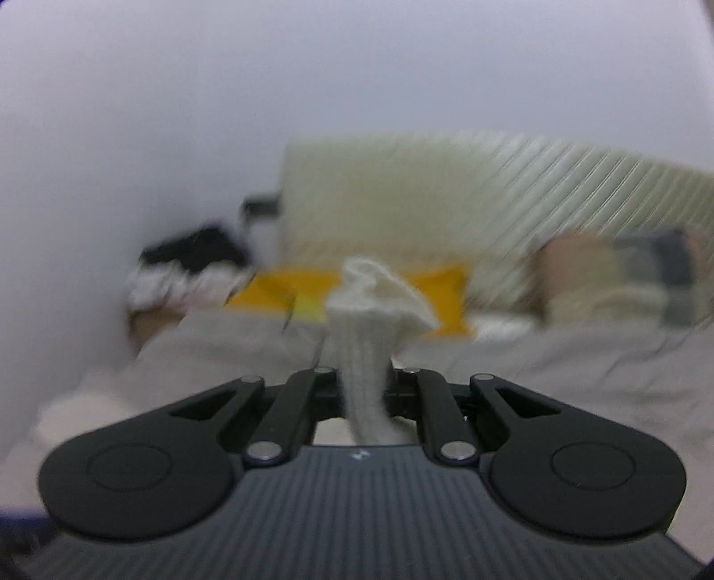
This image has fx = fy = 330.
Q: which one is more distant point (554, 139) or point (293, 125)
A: point (293, 125)
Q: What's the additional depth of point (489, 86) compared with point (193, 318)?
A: 0.157 meters
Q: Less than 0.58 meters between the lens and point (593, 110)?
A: no
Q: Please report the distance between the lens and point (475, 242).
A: 0.939 meters
